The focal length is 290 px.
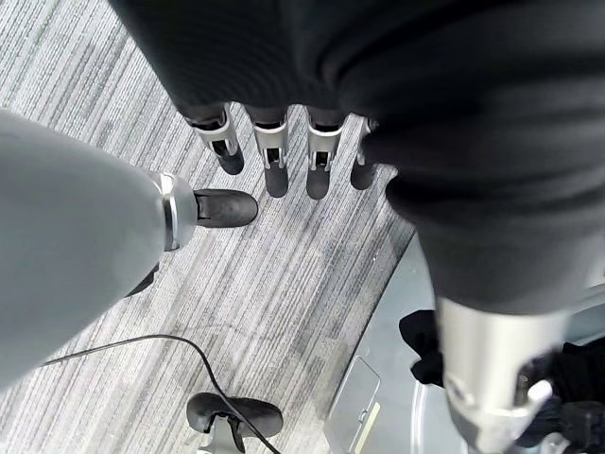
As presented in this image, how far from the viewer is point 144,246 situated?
0.151m

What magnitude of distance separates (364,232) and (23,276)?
54.4cm

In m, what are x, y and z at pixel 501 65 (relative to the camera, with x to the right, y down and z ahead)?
(0.029, -0.027, 0.045)

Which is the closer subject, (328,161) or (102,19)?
(328,161)

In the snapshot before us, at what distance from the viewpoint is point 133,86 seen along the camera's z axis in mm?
497

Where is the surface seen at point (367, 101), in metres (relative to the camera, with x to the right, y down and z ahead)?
(0.013, -0.030, 0.063)

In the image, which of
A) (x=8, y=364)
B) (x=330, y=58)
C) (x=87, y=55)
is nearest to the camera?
(x=330, y=58)

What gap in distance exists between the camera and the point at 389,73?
5.5 cm

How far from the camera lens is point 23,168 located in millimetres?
78

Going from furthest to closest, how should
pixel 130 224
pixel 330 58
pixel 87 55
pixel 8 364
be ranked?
pixel 87 55 > pixel 130 224 > pixel 8 364 > pixel 330 58

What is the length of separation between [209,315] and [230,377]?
0.128 meters

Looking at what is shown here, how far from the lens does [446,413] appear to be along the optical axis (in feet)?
1.237

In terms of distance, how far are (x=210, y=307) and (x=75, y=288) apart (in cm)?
45.9

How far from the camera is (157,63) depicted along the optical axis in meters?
0.075

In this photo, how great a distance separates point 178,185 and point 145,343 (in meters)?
0.435

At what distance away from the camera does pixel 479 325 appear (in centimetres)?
7.7

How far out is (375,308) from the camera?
0.606m

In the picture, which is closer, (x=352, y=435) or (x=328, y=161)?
(x=328, y=161)

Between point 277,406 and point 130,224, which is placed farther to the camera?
point 277,406

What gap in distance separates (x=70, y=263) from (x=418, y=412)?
0.451 meters

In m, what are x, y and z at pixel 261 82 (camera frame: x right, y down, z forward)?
(-0.012, -0.041, 0.075)

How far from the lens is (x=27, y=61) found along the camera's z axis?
468mm

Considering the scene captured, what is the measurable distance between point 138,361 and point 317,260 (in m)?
0.370
